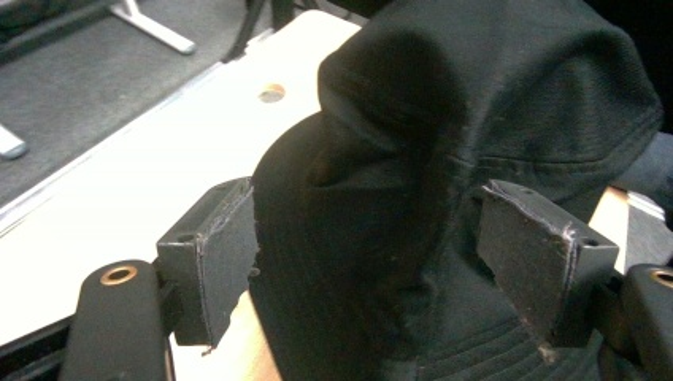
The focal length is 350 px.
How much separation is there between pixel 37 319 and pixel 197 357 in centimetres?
15.9

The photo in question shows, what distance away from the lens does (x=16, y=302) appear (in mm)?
327

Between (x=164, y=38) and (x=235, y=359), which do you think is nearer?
(x=235, y=359)

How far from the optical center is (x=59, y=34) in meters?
1.53

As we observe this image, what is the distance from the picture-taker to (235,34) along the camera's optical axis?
1.64 meters

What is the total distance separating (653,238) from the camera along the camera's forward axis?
1162 millimetres

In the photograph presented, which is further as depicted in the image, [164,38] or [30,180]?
[164,38]

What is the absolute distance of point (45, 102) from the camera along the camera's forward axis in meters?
1.29

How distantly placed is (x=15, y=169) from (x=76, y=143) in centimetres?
18.7

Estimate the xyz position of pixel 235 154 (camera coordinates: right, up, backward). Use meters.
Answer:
(-0.126, 0.045, -0.430)

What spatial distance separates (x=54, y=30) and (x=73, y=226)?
5.512ft

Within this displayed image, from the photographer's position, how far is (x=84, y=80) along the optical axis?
1.38 meters

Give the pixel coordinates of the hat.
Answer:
[476,119]

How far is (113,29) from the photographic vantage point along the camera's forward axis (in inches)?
62.24

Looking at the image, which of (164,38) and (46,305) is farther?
(164,38)

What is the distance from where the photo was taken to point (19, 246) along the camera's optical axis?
35.8cm

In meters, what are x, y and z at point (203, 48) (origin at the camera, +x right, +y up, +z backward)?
(-0.604, 0.649, -1.561)

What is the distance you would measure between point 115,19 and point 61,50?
0.29m
